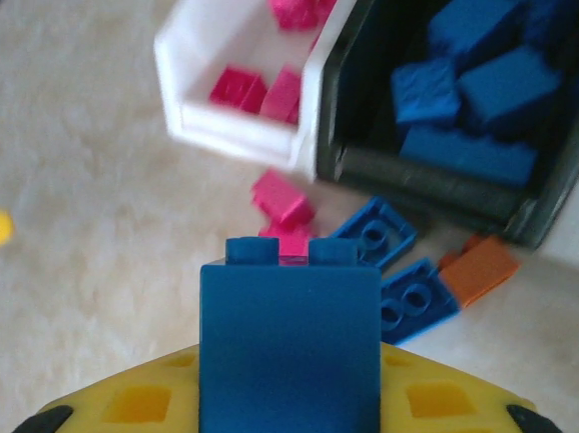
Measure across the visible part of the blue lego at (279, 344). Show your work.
True size ≈ 3.2 cm
Opposite edges: (200, 344), (380, 344)
Size in the image = 380 - 200 = 180 px
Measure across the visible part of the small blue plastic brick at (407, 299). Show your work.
True size ≈ 3.1 cm
Opposite edges: (394, 275), (424, 330)
Size in the image = √((424 - 394)² + (330 - 275)²) = 63 px
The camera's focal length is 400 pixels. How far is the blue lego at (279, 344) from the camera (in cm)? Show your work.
Distance = focal length × true size / size in the image = 400 × 3.2 / 180 = 7.1 cm
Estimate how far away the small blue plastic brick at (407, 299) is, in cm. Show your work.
Distance = focal length × true size / size in the image = 400 × 3.1 / 63 = 19.7 cm
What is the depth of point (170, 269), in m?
0.284
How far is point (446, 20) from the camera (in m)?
0.234
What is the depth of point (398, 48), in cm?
25.1
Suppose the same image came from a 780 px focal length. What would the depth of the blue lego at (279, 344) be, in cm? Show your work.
Distance = focal length × true size / size in the image = 780 × 3.2 / 180 = 13.9 cm
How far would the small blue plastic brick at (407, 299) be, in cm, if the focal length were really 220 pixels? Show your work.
Distance = focal length × true size / size in the image = 220 × 3.1 / 63 = 10.8 cm
